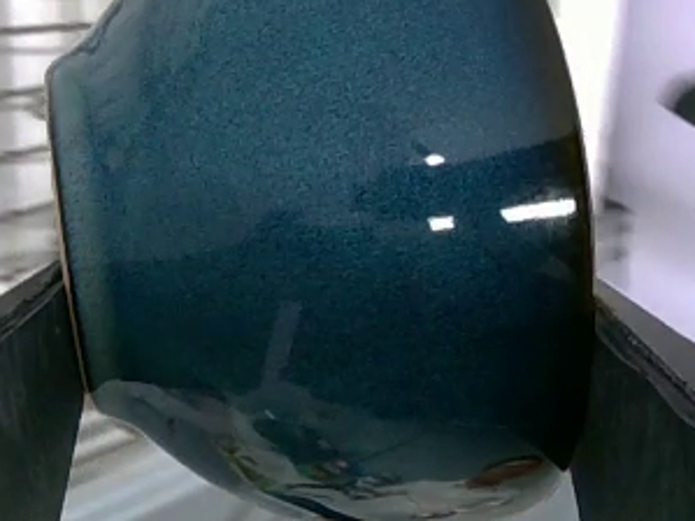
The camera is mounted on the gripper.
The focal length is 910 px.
distance from camera to pixel <396, 366>	4.5 inches.
distance camera to the bowl @ <321, 168>	4.4 inches.
